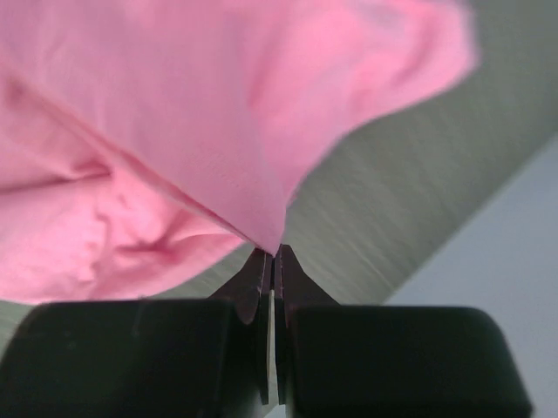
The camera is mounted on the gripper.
Is the point at 445,222 set back farther from the camera than the point at 379,113? Return a boolean.
Answer:
True
Which object lies further away from the lens, the point at 76,24 or the point at 404,30?
Answer:
The point at 404,30.
When you look at this photo, can you tell me which of the two, the point at 144,163 or the point at 346,343, is positioned farther away from the camera that took it?
Answer:
The point at 144,163.
How far away does the point at 512,239 sit from the point where this was shot?
Answer:
About 39.3 cm.
Estimate the real-world distance between the point at 346,343 and the point at 379,113.
Answer:
About 23.8 cm.
Estimate the distance that separates the point at 512,239 and the point at 445,222.
Answer:
About 10.4 cm.
